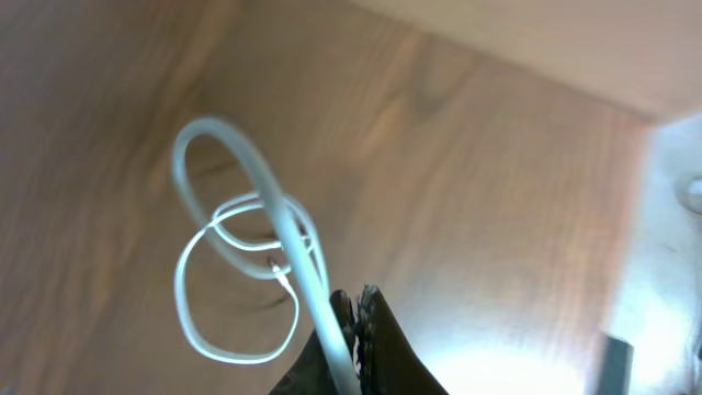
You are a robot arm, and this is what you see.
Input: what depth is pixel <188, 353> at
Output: Roughly 0.316 m
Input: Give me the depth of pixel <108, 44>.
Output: Roughly 0.364 m
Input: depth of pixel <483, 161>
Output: Roughly 0.365 m
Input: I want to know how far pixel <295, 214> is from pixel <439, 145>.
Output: Roughly 0.162 m
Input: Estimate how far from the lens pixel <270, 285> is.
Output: Roughly 0.331 m
